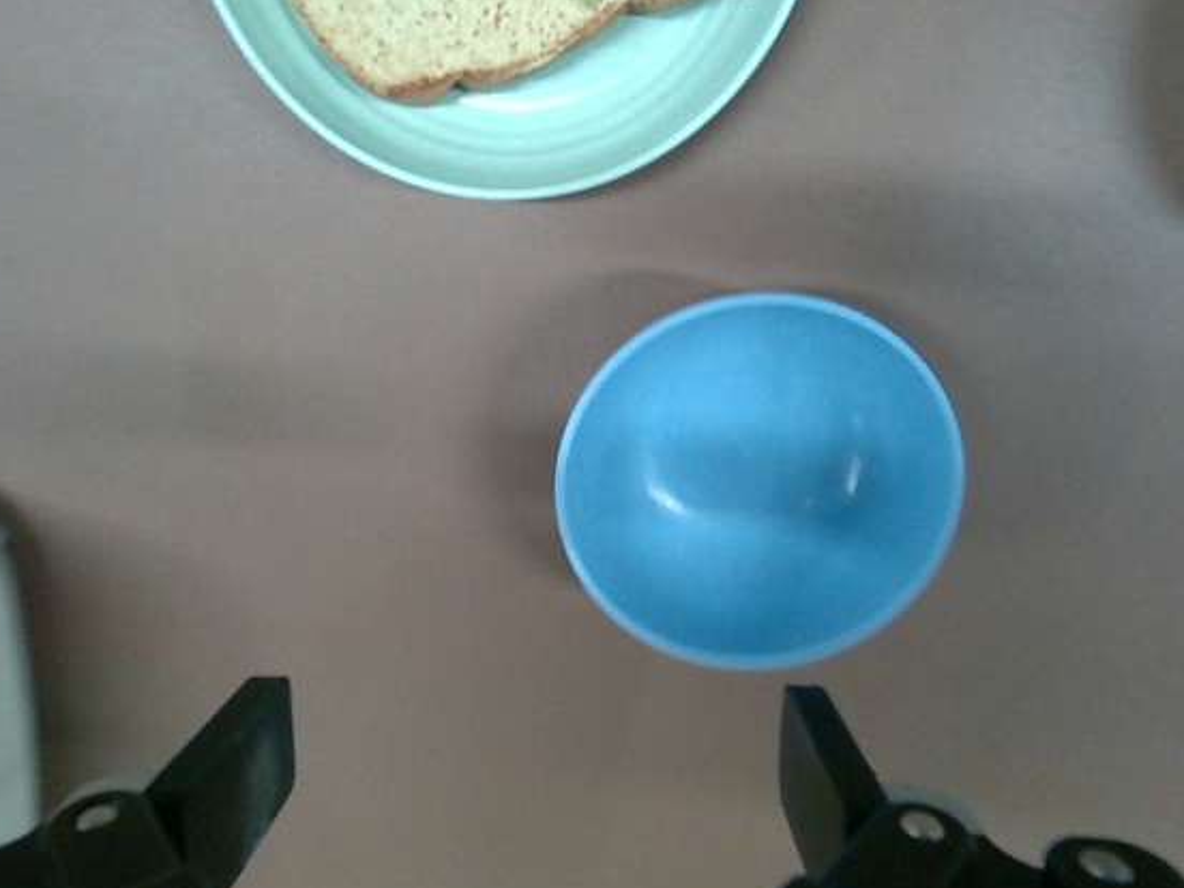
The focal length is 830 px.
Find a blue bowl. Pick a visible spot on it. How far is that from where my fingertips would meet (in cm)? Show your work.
Where the fingertips would meet: pixel (538, 728), depth ≈ 16.4 cm
Blue bowl: pixel (762, 468), depth ≈ 32.8 cm
Ahead = object depth - fingertip depth = 32.8 - 16.4 = 16.4 cm
Right of the fingertips ≈ 7.8 cm
Down from the fingertips ≈ -4.1 cm
Total distance = sqrt(ahead^2 + right^2 + down^2) = sqrt(16.4^2 + 7.8^2 + (-4.1)^2) = 18.6 cm
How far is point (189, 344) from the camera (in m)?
0.33
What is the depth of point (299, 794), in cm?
39.2
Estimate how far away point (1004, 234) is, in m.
0.30
